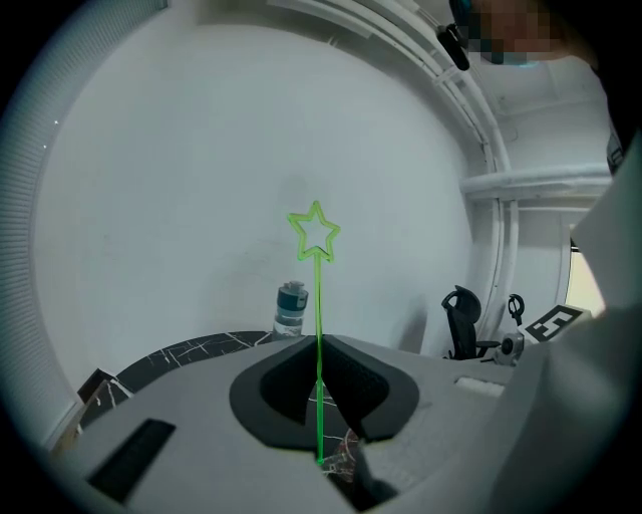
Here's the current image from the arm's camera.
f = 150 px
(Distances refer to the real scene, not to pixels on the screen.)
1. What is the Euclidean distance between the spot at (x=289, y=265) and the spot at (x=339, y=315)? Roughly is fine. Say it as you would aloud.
thirty-eight centimetres
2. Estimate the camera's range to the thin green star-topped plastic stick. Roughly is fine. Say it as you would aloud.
sixty-five centimetres
